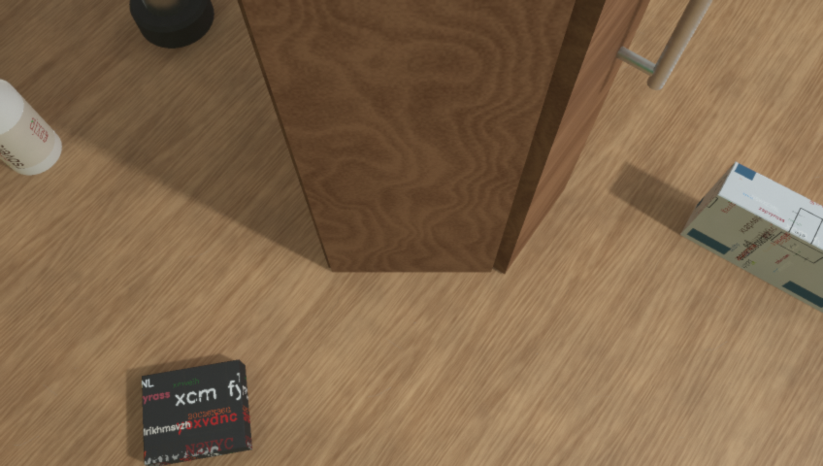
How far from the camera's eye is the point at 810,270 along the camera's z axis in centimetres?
61.2

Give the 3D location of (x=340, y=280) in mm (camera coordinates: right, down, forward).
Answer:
(-68, 45, 670)

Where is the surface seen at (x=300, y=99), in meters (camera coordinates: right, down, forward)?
(-0.062, -0.075, 0.396)

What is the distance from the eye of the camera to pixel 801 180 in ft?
2.320

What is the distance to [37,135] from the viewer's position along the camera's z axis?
0.679 m

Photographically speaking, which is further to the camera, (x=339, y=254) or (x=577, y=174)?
(x=577, y=174)

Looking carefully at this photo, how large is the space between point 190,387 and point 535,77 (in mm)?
406

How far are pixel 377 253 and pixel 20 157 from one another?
36.4 centimetres

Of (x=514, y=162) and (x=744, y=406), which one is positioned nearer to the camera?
(x=514, y=162)

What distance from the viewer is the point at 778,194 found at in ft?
1.965

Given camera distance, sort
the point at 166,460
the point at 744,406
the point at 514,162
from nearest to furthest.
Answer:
the point at 514,162 < the point at 166,460 < the point at 744,406

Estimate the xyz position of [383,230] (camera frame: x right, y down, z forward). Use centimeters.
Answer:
(-2.3, -0.2, 57.5)

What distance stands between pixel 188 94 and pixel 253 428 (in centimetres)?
35.8

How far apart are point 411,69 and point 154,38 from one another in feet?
1.602

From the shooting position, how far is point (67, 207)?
27.53 inches

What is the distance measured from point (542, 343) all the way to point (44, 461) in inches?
17.70

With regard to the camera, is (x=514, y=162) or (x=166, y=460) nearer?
(x=514, y=162)

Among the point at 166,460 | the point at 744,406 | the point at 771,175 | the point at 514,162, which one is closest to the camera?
the point at 514,162

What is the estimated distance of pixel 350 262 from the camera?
25.49 inches

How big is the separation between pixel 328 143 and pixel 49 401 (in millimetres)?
389

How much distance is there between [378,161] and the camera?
46.4cm

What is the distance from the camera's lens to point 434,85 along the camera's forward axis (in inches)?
15.08

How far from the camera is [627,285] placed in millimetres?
666
